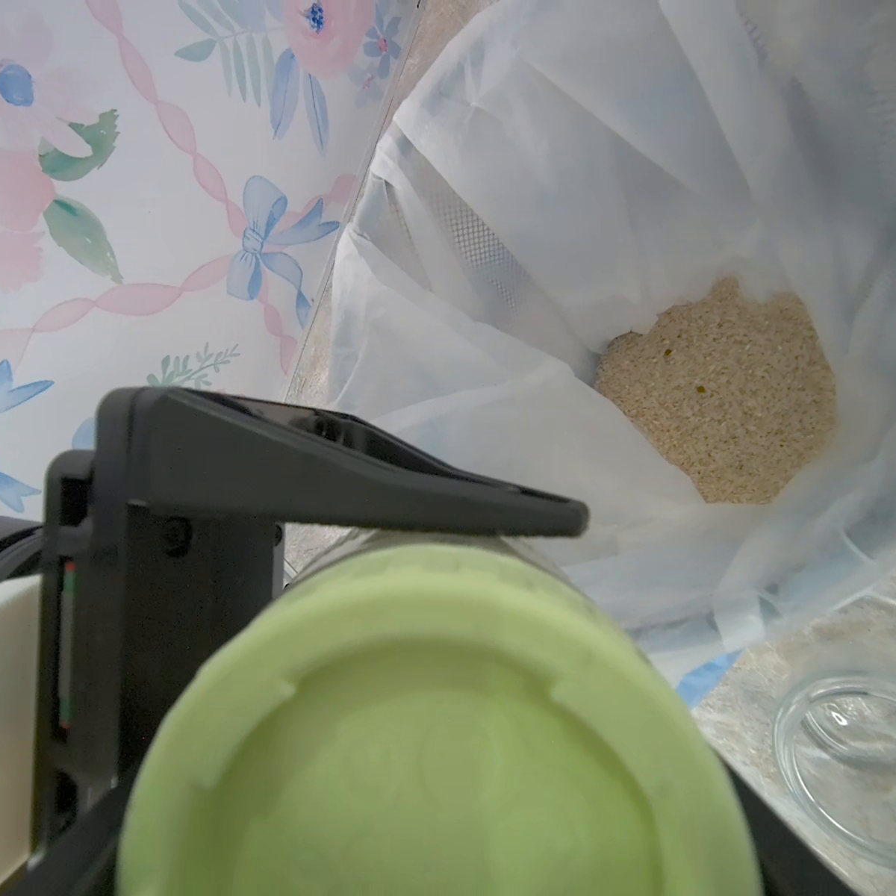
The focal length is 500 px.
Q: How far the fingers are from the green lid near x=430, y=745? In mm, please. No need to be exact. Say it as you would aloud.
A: forty millimetres
